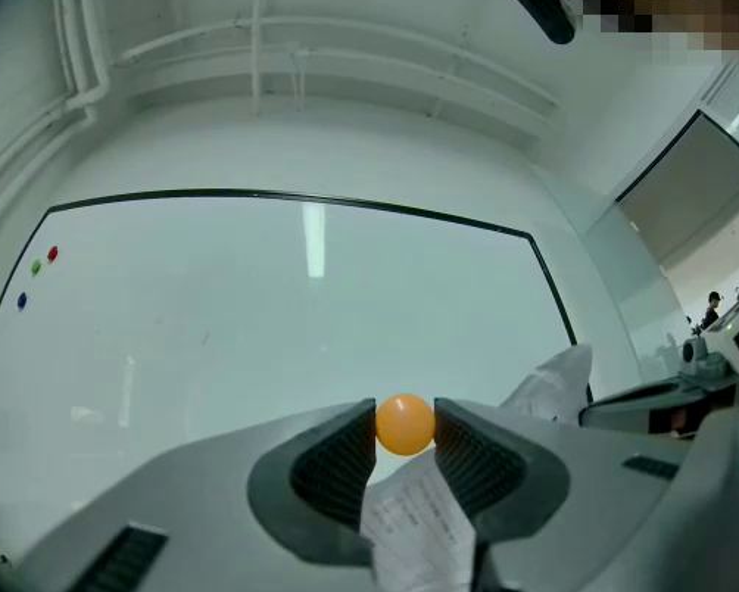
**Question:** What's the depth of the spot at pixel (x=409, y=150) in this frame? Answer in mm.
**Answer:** About 1100 millimeters.

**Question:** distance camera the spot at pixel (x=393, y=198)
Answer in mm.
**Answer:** Close to 863 millimeters.

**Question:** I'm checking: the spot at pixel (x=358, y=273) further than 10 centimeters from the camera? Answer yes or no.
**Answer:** Yes

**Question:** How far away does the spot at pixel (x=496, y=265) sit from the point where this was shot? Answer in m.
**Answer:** Looks like 0.351 meters.

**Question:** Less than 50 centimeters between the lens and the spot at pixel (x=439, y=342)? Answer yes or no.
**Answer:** Yes

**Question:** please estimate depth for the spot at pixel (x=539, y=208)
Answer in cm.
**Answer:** Its depth is about 107.8 centimeters.

